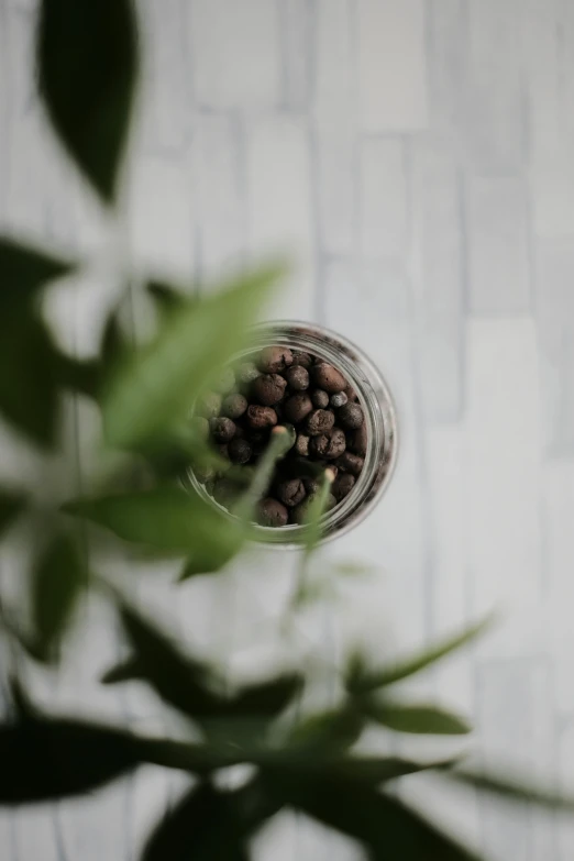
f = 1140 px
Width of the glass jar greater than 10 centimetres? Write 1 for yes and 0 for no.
0
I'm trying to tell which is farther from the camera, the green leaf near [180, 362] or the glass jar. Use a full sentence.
Between the green leaf near [180, 362] and the glass jar, the more distant from the lens is the glass jar.
